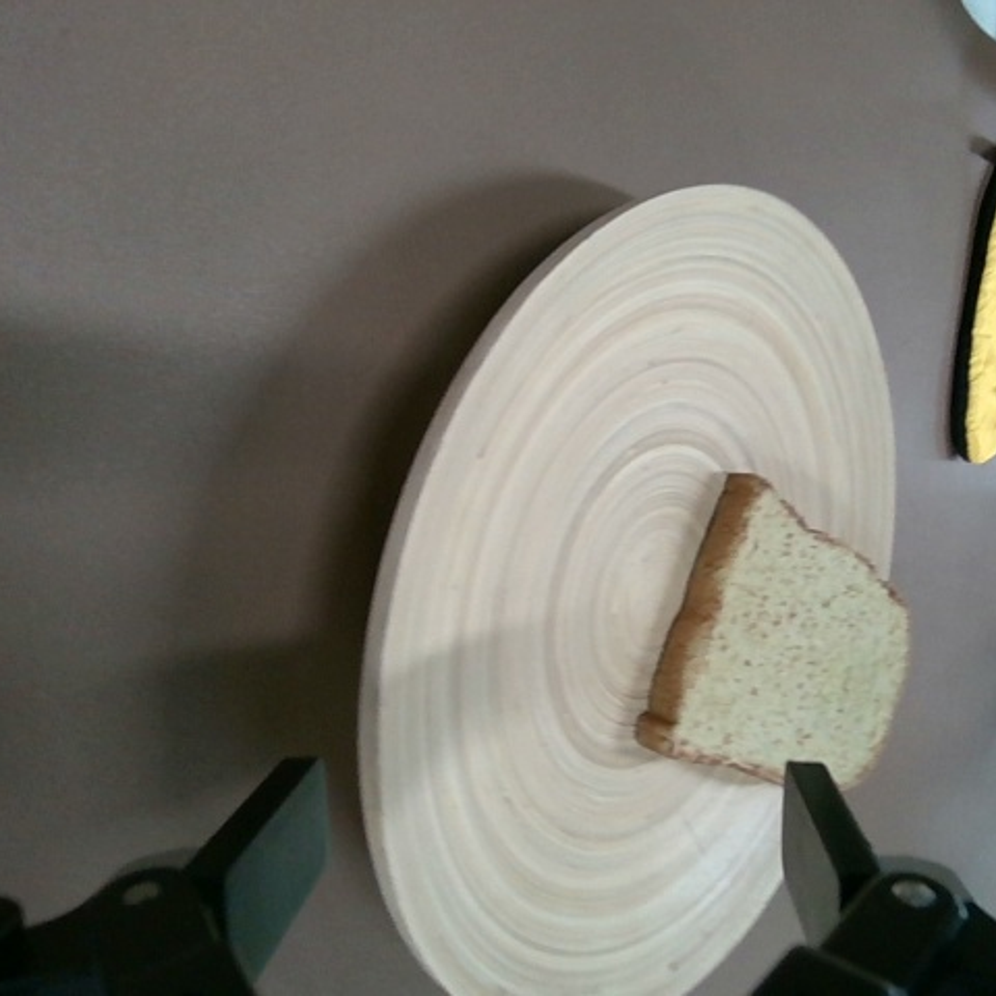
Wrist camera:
Input: to reach the plate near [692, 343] the gripper should move how much each direction in its frame
A) right 0.042 m, then up 0.110 m, then forward 0.141 m
B) right 0.042 m, then down 0.110 m, then forward 0.141 m
C) left 0.042 m, then down 0.110 m, then forward 0.141 m
D) left 0.042 m, then up 0.110 m, then forward 0.141 m
Output: A)
Input: lateral offset of the bread from the gripper fingers?
A) left 0.091 m
B) right 0.091 m
Output: B)
Input: Give the along-axis distance from the fingertip plane to the bread.
A) 0.361 m
B) 0.186 m
Output: B)
